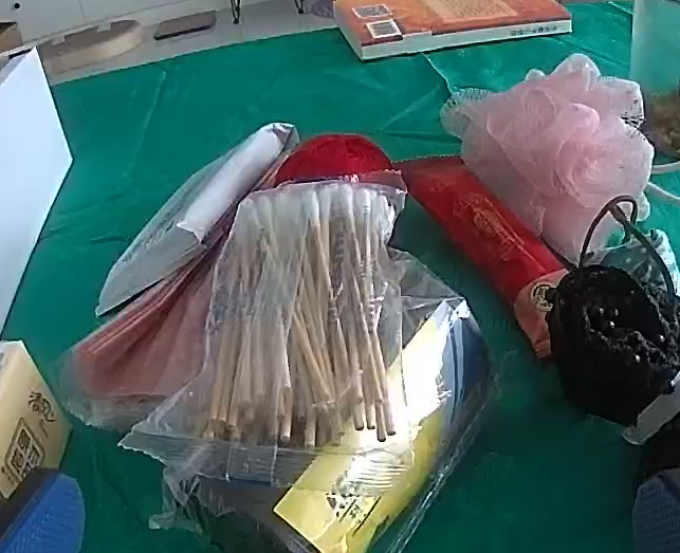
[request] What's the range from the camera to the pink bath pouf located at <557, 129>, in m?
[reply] 0.271 meters
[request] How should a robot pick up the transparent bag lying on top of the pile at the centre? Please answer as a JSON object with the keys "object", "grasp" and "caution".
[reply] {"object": "clear plastic bag of cotton swabs", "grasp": "close gently around the bundle of sticks through the bag and lift straight up", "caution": "avoid bending the sticks, tearing the thin plastic or catching the packets underneath"}
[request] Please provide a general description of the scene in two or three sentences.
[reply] A cluttered assortment of small household items and packets rests on a green surface, with a clear bag of cotton swabs on top of the central pile. A pink mesh bath pouf, a red packet and a black textured item lie to the right, while an orange-covered book lies at the back. Parts of blue gripper fingers are visible at the lower corners.
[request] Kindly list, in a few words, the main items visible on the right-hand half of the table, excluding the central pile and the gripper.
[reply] Book, pink bath pouf, red packet, black textured item, clear container
